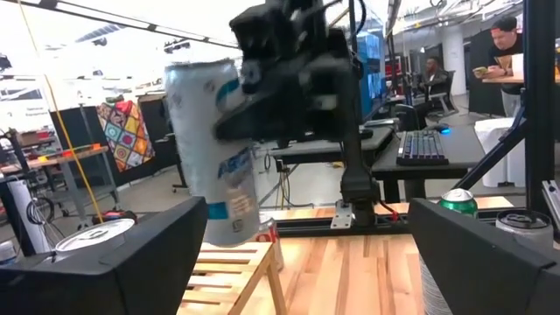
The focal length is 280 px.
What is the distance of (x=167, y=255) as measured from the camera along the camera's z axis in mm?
78

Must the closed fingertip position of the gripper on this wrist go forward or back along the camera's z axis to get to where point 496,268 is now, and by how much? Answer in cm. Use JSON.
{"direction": "back", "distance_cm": 4.1}

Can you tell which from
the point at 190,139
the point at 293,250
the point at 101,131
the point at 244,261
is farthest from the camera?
the point at 101,131

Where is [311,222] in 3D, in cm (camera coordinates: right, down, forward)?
(8.3, 17.5, 79.7)

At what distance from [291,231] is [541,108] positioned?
0.598m

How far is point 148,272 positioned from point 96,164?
480.5cm

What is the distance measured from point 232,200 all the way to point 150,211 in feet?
13.302

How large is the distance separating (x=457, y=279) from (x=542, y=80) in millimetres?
638

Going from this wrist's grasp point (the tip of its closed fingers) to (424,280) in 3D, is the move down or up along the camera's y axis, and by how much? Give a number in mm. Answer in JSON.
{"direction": "down", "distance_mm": 139}

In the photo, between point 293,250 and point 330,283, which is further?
point 293,250

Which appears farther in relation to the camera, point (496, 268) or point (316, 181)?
point (316, 181)

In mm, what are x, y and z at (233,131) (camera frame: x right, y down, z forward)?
(-37, -21, 212)

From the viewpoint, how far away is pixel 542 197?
1.871ft

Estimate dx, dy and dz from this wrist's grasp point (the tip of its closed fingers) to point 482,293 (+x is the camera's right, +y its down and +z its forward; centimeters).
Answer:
(4.2, 1.6, -3.7)

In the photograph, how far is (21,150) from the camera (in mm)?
2718

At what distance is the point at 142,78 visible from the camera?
505.3cm

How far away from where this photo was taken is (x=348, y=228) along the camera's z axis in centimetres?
71.5

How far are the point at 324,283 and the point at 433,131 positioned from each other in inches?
40.18

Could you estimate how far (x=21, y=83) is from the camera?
4092 millimetres

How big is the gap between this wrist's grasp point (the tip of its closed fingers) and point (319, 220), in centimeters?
71.4

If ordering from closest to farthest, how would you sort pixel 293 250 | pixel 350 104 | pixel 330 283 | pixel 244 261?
pixel 350 104 → pixel 244 261 → pixel 330 283 → pixel 293 250

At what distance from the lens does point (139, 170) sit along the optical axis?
553.0 centimetres

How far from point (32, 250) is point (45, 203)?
0.484 meters

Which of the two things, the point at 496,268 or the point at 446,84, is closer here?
the point at 496,268

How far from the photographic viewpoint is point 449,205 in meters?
0.532

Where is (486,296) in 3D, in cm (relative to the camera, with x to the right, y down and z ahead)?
(5.2, 3.5, 7.1)

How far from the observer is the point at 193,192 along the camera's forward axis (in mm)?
233
